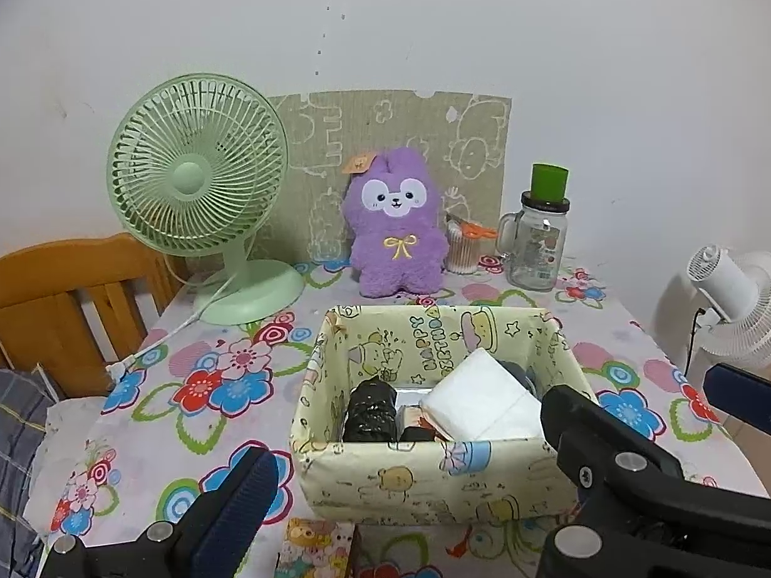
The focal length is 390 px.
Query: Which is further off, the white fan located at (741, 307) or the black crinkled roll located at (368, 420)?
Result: the white fan
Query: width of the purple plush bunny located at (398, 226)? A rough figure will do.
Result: around 13 cm
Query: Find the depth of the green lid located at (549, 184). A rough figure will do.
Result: around 48 cm
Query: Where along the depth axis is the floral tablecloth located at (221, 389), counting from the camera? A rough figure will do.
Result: around 37 cm
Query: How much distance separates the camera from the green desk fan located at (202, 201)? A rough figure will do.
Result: around 33 cm
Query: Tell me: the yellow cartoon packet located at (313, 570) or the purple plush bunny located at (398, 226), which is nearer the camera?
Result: the yellow cartoon packet
